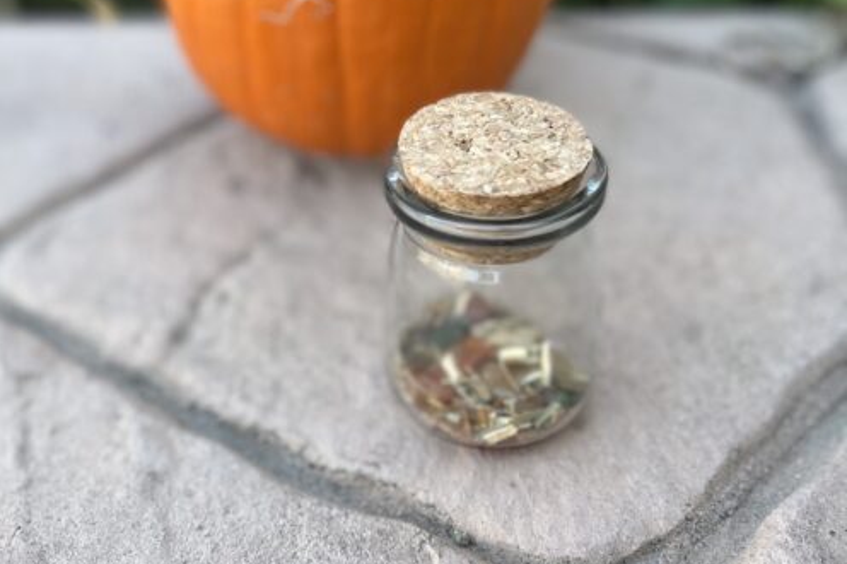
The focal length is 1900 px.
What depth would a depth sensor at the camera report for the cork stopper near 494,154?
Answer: 39.5 cm
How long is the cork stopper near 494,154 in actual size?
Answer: 4.0 cm
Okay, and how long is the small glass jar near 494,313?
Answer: 8.1 cm
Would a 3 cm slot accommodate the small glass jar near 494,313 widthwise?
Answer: no
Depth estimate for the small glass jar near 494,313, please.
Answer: 45.6 cm
